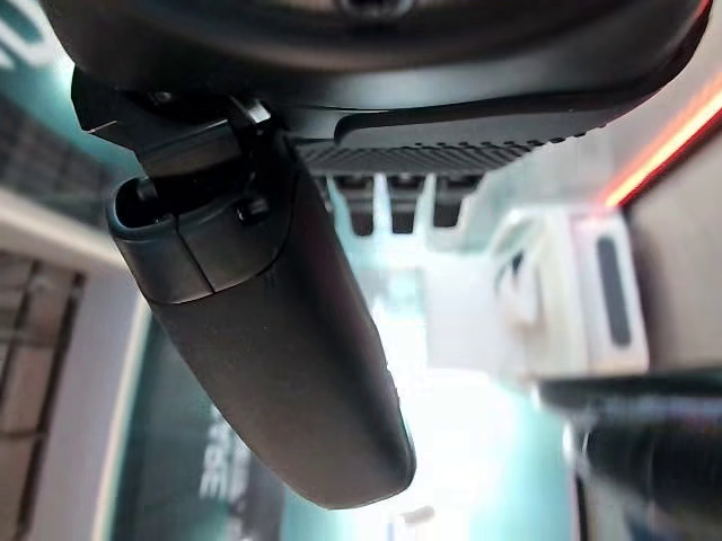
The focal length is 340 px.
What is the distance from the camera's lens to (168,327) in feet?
0.250

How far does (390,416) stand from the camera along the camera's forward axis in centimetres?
9.0

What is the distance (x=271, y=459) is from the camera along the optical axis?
0.089 metres

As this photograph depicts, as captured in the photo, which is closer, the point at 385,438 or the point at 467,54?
the point at 467,54

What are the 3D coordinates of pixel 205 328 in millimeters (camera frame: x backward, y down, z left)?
(-71, 9, 32)

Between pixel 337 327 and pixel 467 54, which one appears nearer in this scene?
pixel 467 54

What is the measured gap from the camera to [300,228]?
0.227ft

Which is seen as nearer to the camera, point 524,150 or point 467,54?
point 467,54

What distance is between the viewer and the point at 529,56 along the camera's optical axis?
54mm

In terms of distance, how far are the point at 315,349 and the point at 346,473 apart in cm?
3.9

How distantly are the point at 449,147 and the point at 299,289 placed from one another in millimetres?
45

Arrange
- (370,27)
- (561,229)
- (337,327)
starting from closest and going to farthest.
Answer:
(370,27) → (337,327) → (561,229)

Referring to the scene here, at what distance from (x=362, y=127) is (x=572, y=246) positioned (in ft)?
2.801

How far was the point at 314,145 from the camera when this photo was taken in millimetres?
76

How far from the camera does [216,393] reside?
0.258 feet

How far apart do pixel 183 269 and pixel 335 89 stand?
44 mm

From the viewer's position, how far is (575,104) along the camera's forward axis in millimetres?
60

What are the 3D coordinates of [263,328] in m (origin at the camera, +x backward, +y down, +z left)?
(-0.071, 0.009, 0.020)

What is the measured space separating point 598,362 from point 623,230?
0.306 meters

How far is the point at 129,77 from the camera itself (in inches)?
2.20

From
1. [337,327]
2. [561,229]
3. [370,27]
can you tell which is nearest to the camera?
[370,27]

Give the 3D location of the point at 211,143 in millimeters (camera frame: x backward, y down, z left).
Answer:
(-62, -25, 27)
